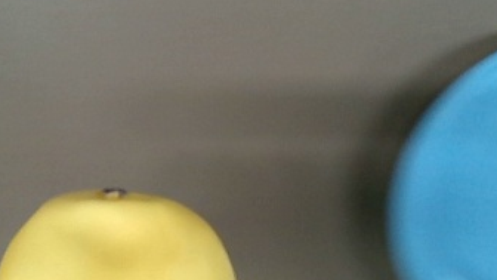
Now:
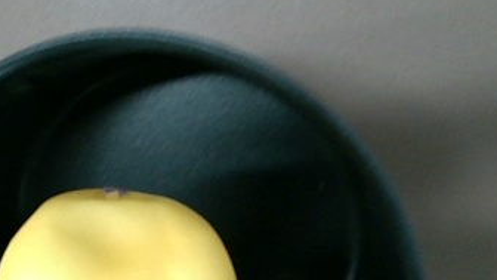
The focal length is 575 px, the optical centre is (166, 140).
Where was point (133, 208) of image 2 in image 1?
moved
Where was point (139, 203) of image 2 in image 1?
moved
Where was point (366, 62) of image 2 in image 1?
out of view
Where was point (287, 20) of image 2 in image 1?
out of view
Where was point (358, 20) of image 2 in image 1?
out of view
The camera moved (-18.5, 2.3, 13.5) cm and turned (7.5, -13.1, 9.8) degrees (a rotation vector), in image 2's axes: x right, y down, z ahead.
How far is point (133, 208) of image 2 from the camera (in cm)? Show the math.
Same point in image 1: it moved, so can't triangulate
Estimated depth ≈ 14.5 cm
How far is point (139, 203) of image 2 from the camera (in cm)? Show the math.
Same point in image 1: it moved, so can't triangulate
Estimated depth ≈ 14.6 cm
